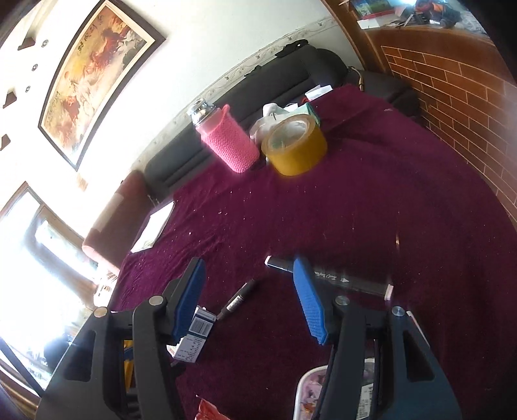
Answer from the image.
(1) Which direction would be a mistaken instruction for sliding from the pink bottle near column 214, row 123 over to the yellow tape roll in this image, left or right?
Solution: Left.
(2) In a mirrored copy of the camera image, which side of the pink bottle near column 214, row 123 would the yellow tape roll appear on: right or left?
Solution: Left.
